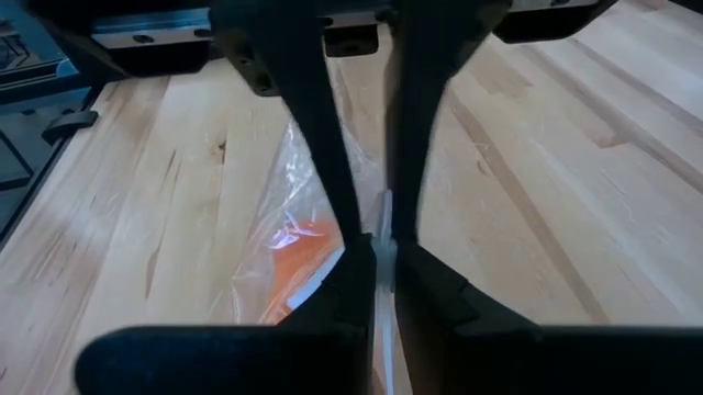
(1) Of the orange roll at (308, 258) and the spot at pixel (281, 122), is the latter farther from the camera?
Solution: yes
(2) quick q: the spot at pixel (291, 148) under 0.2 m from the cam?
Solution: no
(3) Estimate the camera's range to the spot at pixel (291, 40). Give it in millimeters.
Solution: 96
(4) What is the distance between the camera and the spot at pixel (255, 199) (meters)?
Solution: 0.293
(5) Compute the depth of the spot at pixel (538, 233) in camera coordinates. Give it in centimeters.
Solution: 23.3
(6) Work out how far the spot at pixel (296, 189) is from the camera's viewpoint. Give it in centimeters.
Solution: 29.5
